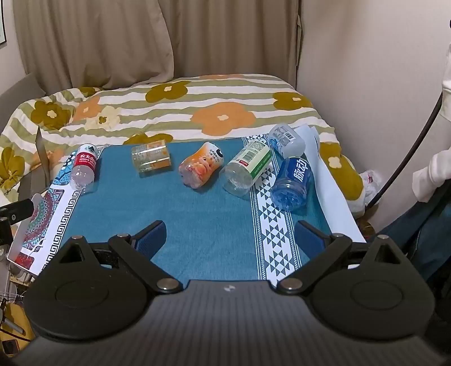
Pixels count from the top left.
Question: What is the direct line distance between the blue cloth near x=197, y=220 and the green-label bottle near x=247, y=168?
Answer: I'd say 5.0 inches.

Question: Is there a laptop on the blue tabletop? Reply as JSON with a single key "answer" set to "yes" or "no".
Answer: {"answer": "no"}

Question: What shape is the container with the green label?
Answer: roughly cylindrical

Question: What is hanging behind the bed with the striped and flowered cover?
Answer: curtains

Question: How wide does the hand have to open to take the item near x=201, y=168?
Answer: Just about 2.1 inches.

